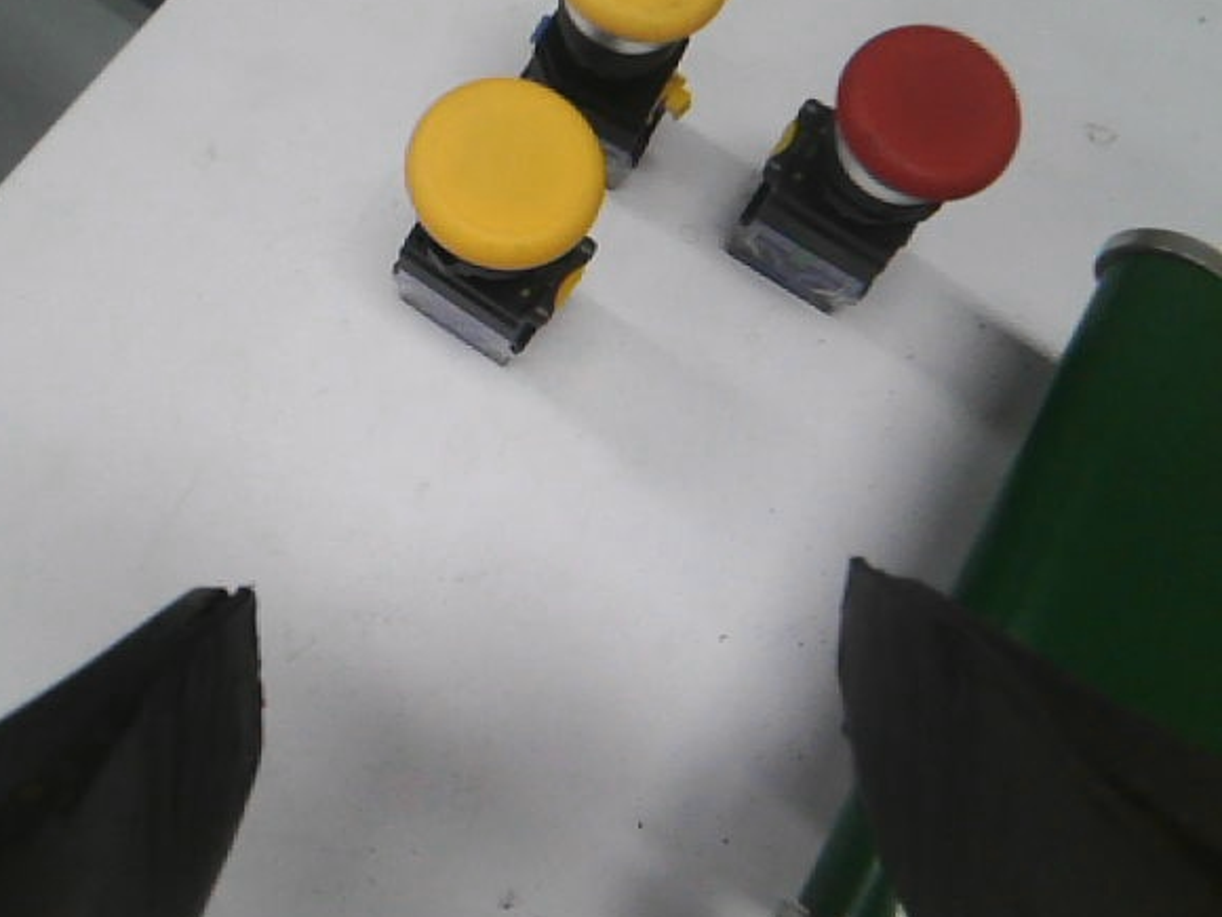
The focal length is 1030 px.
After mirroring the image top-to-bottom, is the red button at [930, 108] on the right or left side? Right.
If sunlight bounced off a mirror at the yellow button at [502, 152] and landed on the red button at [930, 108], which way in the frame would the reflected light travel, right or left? Right.
